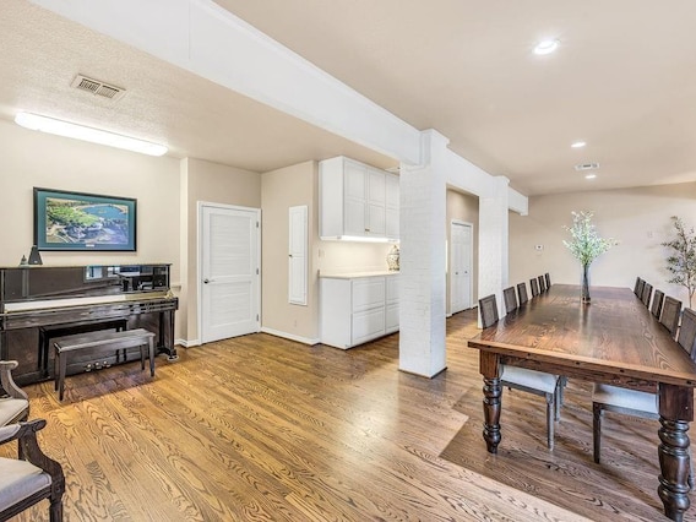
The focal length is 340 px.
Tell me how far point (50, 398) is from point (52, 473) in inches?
89.1

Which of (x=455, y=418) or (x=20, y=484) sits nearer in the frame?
(x=20, y=484)

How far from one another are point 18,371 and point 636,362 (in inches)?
195

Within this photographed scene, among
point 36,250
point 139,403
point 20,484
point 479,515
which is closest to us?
point 20,484

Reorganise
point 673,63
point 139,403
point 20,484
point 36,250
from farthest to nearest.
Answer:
point 36,250, point 139,403, point 673,63, point 20,484

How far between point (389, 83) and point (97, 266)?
3.63m

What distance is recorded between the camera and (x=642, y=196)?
6144mm

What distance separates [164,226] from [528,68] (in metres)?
4.48

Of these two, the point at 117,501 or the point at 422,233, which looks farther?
the point at 422,233

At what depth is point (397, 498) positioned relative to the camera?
1797 millimetres

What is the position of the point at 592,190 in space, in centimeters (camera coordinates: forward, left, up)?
(660, -487, 140)

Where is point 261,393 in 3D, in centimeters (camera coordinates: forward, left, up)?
(316, 77, -120)

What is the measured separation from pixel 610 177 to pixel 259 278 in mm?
5941

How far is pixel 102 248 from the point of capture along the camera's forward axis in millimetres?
4157

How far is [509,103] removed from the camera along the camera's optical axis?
9.30 feet

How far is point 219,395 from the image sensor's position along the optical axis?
315 centimetres

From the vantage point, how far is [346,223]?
182 inches

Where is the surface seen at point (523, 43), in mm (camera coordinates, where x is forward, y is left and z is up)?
(2018, -1061, 1309)

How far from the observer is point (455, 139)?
372 cm

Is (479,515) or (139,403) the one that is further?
(139,403)

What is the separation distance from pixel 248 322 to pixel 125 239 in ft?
6.44

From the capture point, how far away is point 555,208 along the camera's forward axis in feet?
23.0

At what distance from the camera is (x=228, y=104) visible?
117 inches
